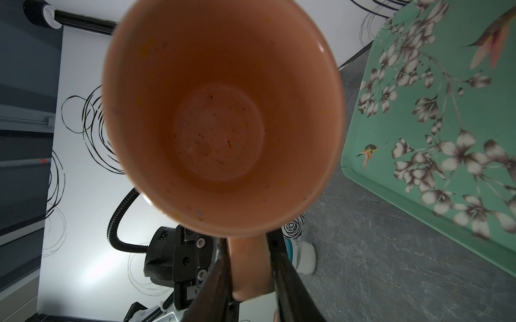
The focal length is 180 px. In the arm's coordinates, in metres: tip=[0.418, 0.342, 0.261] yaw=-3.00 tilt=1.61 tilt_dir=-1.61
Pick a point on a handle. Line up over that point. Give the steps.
Handle: at (251, 267)
Spot straight below the gripper: right of the image
Gap right in the image ≈ 0.011 m, after correcting for the viewing angle (in raw pixels, the point is left of the landing spot)
Gap up in the image ≈ -0.015 m
Image right, in the arm's axes = (cos(yaw), sin(yaw)) = (cos(-3.00), sin(-3.00)) = (-0.990, -0.141)
Image up, in the arm's axes = (-sin(yaw), cos(yaw)) = (0.141, -0.990)
Move = gap right × image right + gap up × image up = 0.011 × (-0.990, -0.141) + (-0.015) × (0.141, -0.990) = (-0.013, 0.013) m
Target = tip + move = (0.418, 0.342) + (-0.013, 0.013) = (0.405, 0.355) m
Length of the move = √((-0.013)² + 0.013²) = 0.018 m
Lined up before the move (within 0.02 m)? 0.018 < 0.02, so yes
